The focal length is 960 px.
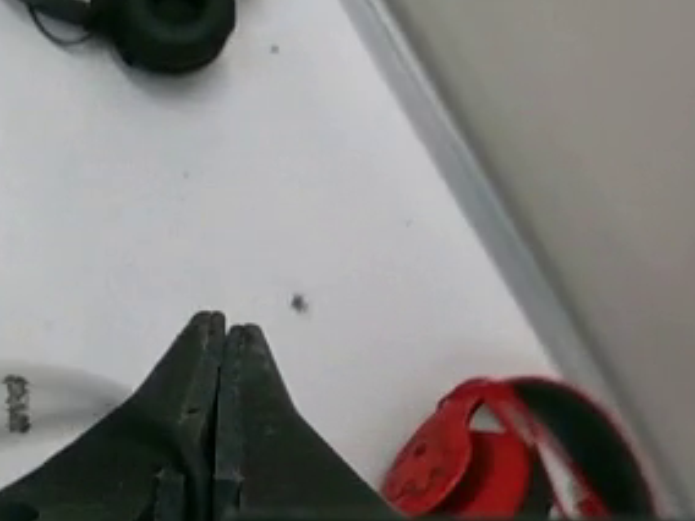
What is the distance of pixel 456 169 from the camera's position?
644 millimetres

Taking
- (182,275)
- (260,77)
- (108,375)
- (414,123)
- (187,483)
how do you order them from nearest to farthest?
(187,483)
(108,375)
(182,275)
(260,77)
(414,123)

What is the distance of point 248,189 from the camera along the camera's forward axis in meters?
0.552

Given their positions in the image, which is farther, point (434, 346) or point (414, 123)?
point (414, 123)

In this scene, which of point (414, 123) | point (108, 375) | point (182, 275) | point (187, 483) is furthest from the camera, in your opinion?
point (414, 123)

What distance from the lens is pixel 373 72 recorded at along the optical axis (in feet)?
2.064

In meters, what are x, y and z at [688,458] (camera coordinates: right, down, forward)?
(0.221, 0.129, 0.653)

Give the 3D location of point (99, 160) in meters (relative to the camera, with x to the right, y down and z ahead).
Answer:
(-0.134, -0.054, 0.508)

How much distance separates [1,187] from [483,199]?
31.9 cm

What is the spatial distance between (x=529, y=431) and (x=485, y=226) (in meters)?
0.167

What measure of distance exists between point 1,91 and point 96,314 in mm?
129

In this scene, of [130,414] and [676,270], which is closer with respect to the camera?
[130,414]

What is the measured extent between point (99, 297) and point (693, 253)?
34.6 centimetres

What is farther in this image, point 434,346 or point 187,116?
point 434,346

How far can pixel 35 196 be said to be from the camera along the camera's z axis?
0.483m

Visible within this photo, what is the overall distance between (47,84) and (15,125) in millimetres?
32

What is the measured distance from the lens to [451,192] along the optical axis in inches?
24.98

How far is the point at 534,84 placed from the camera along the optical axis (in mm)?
616

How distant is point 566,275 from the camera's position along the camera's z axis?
0.662 meters

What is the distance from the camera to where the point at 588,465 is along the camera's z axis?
0.573 metres

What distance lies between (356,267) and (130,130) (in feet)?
0.508

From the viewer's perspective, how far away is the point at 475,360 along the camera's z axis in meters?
0.600

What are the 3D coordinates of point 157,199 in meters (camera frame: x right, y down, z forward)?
(-0.104, -0.034, 0.520)
